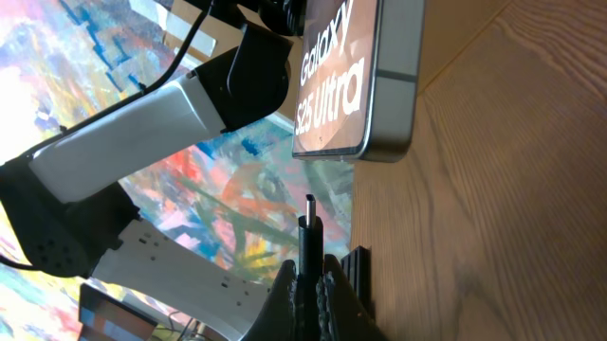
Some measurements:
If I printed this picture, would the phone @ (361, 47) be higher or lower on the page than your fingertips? Higher.
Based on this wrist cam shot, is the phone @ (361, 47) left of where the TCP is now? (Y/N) N.
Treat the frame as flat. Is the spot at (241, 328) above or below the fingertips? Below.
